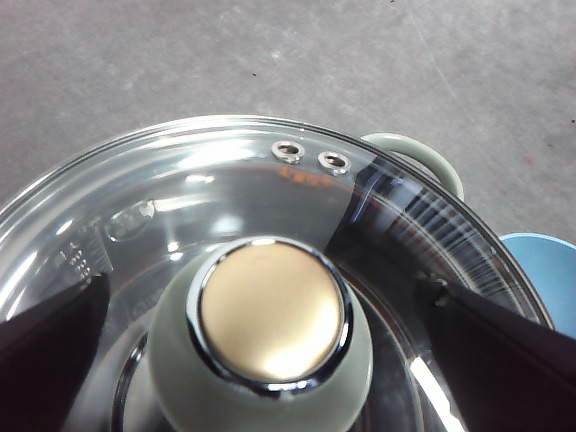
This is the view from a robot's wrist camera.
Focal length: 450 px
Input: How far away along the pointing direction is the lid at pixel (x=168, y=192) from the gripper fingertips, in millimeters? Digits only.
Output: 87
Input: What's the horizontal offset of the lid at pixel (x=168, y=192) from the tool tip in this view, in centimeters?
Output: 4.5 to the left
